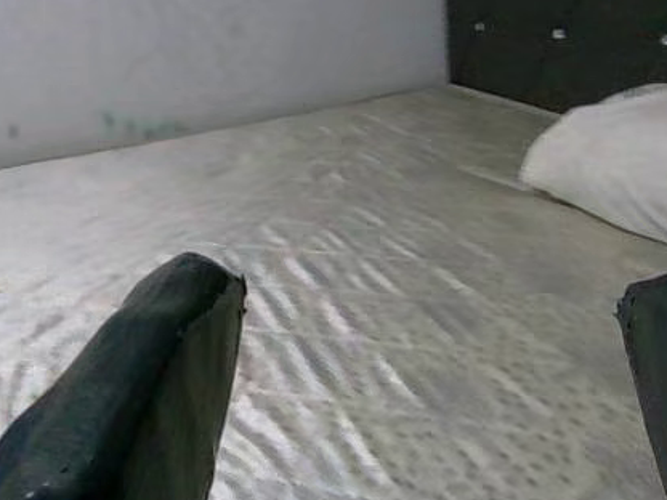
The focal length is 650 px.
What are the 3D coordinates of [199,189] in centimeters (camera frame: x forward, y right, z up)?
(112.5, -22.2, 9.9)

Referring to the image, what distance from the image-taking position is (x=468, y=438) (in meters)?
0.515

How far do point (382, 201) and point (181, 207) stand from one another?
31.4 cm

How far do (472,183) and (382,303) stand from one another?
1.283 feet

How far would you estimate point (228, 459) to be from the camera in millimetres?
524

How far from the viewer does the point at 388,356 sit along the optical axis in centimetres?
62.5

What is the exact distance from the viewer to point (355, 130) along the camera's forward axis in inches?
54.07

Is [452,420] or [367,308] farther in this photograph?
[367,308]

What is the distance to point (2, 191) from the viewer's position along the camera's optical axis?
1.218 meters

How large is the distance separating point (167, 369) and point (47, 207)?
114.4 cm

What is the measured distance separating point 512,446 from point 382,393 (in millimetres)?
126

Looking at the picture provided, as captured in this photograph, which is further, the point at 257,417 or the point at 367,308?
the point at 367,308

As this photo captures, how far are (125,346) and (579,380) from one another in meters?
0.555

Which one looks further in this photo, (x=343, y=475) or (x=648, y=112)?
(x=648, y=112)

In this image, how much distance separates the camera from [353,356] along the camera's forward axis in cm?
63.1

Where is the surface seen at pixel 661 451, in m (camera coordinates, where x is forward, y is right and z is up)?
(0.091, 0.047, -0.029)

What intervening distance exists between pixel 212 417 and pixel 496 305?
2.077 ft

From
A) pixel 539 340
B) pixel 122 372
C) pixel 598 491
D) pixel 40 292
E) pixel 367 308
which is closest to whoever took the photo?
pixel 122 372

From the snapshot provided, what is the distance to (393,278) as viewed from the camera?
0.769 metres

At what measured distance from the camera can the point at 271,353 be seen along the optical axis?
0.652 m

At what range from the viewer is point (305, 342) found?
0.664m

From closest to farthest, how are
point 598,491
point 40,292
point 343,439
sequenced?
point 598,491 → point 343,439 → point 40,292

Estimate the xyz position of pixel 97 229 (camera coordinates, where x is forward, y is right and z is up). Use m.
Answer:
(0.998, -0.346, 0.028)
